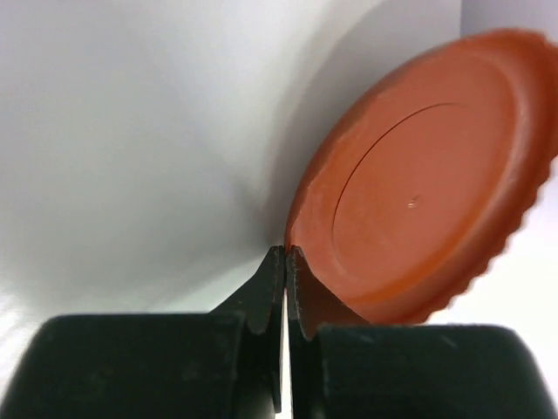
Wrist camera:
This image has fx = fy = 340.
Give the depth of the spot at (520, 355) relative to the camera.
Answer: 3.2 cm
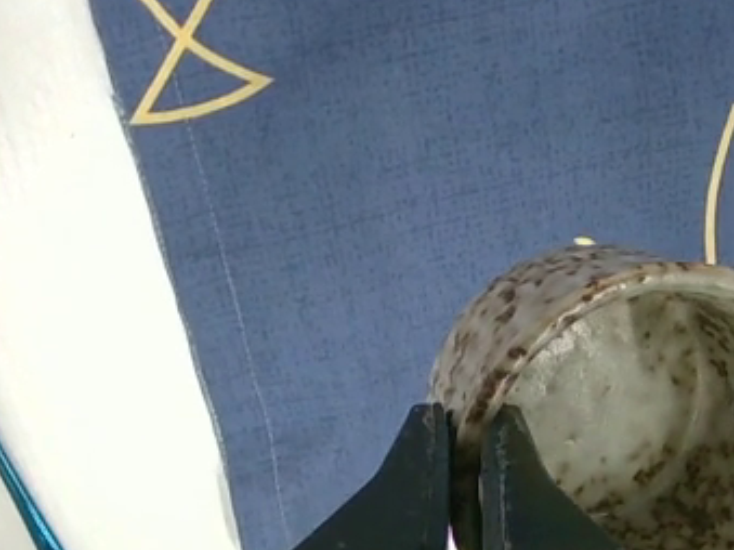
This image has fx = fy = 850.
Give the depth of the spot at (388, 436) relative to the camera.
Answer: 33.9 cm
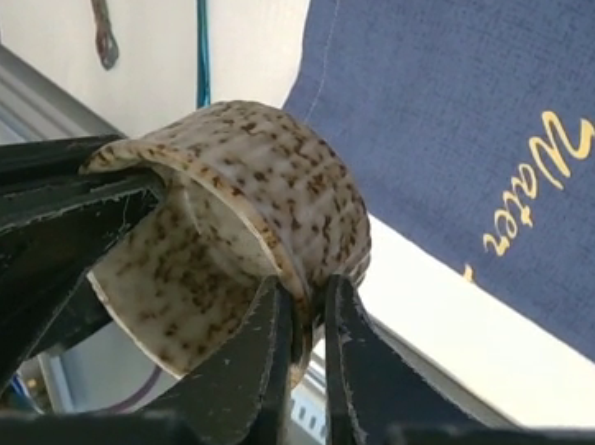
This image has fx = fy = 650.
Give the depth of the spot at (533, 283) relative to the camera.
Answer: 32.0 cm
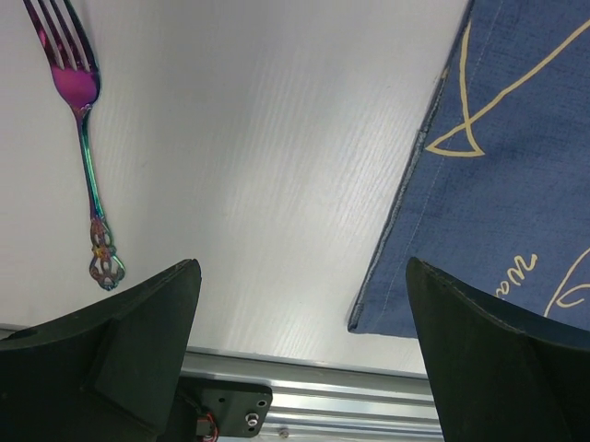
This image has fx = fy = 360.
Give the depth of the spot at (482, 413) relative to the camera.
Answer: 8.6 cm
